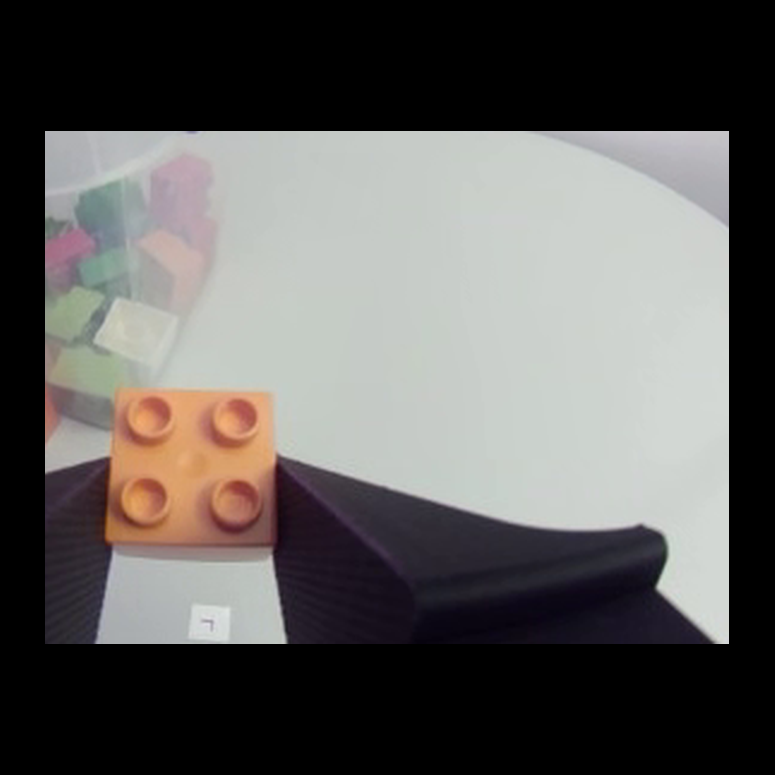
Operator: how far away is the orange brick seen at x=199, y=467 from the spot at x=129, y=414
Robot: 0.6 inches
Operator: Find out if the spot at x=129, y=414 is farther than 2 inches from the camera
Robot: Yes
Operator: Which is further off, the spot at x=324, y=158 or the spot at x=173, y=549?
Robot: The spot at x=324, y=158
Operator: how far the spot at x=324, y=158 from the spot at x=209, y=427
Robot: 13.9 inches
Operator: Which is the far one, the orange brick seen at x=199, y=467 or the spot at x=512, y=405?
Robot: The spot at x=512, y=405
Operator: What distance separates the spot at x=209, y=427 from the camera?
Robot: 3.7 inches
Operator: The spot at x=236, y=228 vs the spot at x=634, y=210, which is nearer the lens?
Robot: The spot at x=236, y=228
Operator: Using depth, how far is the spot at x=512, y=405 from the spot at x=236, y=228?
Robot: 7.9 inches
